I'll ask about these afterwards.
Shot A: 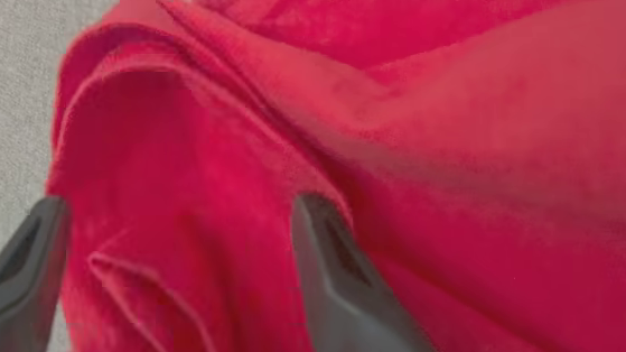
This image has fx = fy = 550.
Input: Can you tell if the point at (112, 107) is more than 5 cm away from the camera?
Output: yes
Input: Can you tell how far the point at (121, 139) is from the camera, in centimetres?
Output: 11.2 cm
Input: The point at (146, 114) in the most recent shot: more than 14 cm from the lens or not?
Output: no
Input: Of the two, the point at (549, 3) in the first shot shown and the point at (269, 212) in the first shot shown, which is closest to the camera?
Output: the point at (549, 3) in the first shot shown
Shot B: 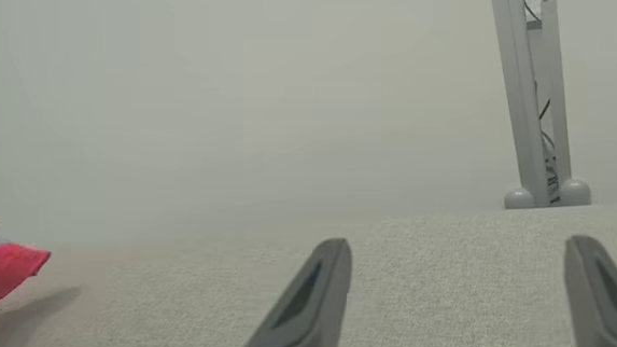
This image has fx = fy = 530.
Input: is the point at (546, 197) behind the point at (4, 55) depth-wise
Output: no
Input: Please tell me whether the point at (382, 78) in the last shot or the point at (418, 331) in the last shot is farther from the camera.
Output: the point at (382, 78) in the last shot
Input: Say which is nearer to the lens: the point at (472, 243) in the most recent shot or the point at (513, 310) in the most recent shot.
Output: the point at (513, 310) in the most recent shot
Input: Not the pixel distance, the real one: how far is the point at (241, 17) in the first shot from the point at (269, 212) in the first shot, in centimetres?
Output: 4.2 cm
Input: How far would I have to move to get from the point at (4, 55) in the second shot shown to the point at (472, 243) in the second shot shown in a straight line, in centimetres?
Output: 80.9 cm
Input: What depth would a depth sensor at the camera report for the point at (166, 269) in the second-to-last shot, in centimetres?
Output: 11.5 cm
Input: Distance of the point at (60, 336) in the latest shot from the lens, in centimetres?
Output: 40.0 cm
